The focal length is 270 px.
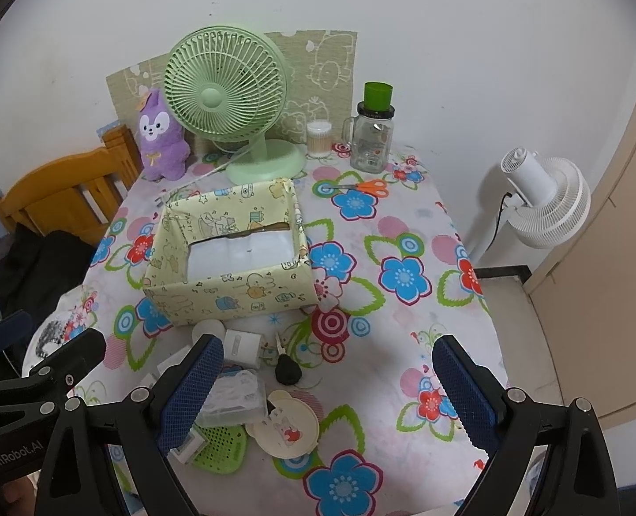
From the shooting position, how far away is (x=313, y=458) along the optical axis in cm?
24.1

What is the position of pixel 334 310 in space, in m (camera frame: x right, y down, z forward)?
(0.021, 0.070, 0.357)

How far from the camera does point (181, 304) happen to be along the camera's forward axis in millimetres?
295

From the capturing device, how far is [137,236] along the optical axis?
1.488ft

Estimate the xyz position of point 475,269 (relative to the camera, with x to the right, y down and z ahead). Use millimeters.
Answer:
(778, 52, 1187)

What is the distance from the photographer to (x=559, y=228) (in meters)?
0.467

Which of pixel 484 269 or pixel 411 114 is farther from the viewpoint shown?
pixel 484 269

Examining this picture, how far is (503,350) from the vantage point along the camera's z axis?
1000 millimetres

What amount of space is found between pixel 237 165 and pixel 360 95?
32.0cm

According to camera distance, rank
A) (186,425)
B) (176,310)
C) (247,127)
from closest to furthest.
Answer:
(186,425) → (176,310) → (247,127)

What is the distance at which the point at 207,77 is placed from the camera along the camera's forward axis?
30.5cm

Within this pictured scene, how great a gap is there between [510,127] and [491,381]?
818mm

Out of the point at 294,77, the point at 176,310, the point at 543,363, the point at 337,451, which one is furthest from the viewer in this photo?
the point at 543,363

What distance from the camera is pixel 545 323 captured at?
1004 mm

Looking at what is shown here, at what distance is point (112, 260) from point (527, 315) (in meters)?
1.662

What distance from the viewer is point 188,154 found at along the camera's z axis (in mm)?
544

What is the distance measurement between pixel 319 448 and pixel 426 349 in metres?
0.182

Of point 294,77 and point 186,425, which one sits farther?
point 294,77

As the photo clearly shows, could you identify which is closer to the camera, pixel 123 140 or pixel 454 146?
pixel 123 140

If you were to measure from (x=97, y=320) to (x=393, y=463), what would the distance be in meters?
0.487

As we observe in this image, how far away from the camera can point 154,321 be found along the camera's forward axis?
34.4 centimetres

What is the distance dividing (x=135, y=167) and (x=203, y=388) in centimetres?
72.4

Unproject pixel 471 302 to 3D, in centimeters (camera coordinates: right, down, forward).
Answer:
(22.8, 6.7, 35.6)
